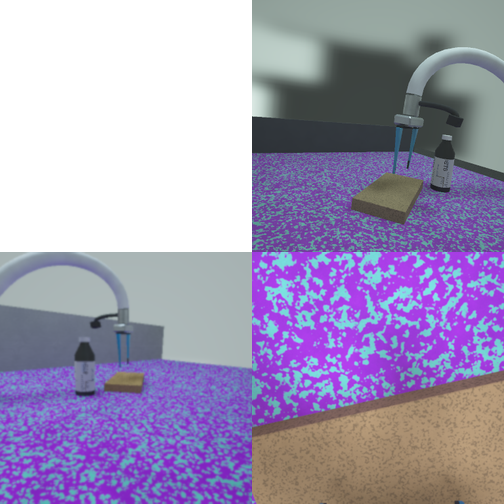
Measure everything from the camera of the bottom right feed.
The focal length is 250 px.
<question>The box at (411, 447) to the spot at (369, 294), how far in metres?</question>
<answer>Roughly 0.129 meters.</answer>
<question>How far does the camera sit from the box at (411, 447) in metres?</question>
<answer>Estimated at 0.200 meters.</answer>
<question>What's the range from the camera to the spot at (479, 459) in metres?</question>
<answer>Estimated at 0.202 meters.</answer>
<question>How far away from the viewer does the spot at (369, 294) sit in metres?</question>
<answer>I'd say 0.199 meters.</answer>
<question>Checking: how far is the spot at (406, 477) from my camera right now in metres?</question>
<answer>I'd estimate 0.206 meters.</answer>
<question>dist the spot at (324, 302) to the spot at (345, 469) in metres?</question>
<answer>approx 0.139 meters</answer>
